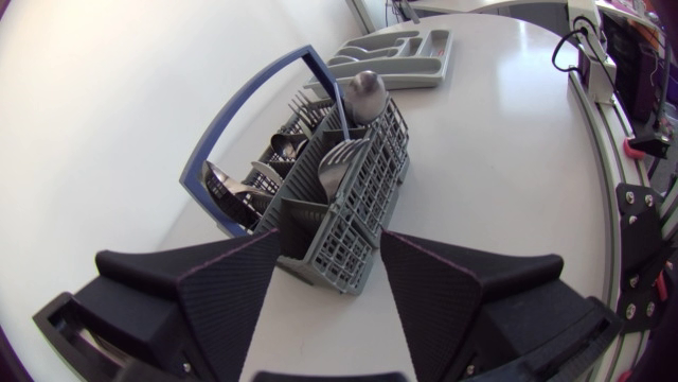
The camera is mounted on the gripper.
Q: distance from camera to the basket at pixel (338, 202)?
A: The depth is 19.1 centimetres.
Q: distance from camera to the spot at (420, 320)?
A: The depth is 6.6 centimetres.
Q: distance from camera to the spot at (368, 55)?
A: The depth is 65.0 centimetres.
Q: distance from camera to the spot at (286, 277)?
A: The depth is 30.9 centimetres.
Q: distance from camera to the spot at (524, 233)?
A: The depth is 19.1 centimetres.
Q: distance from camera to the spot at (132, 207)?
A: The depth is 50.7 centimetres.
